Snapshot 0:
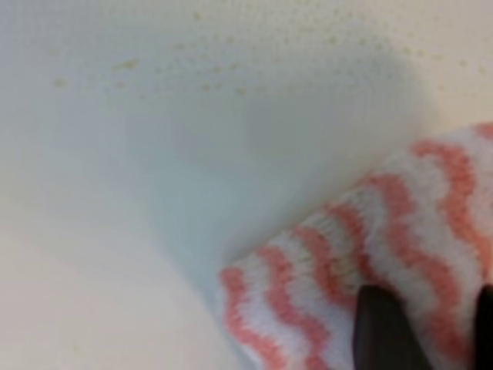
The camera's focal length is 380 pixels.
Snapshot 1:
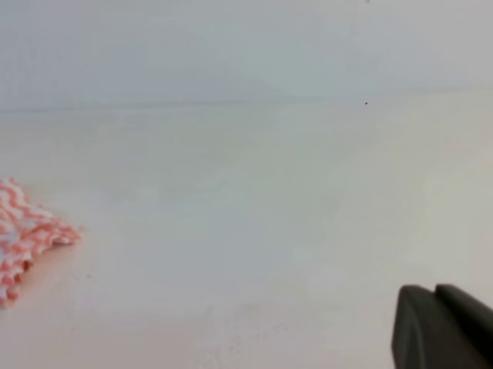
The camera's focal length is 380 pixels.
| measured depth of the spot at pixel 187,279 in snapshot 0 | 122 mm |
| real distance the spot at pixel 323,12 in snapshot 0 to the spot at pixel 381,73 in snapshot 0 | 28 mm |
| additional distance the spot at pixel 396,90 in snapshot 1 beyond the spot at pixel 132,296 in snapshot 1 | 267 mm |
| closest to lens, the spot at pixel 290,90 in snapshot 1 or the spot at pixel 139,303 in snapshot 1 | the spot at pixel 139,303 in snapshot 1 |
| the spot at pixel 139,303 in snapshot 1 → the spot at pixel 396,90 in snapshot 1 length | 476 mm |
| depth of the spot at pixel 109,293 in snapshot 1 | 313 mm |
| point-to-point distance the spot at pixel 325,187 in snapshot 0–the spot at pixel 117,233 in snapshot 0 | 69 mm |
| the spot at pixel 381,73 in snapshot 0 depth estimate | 131 mm |
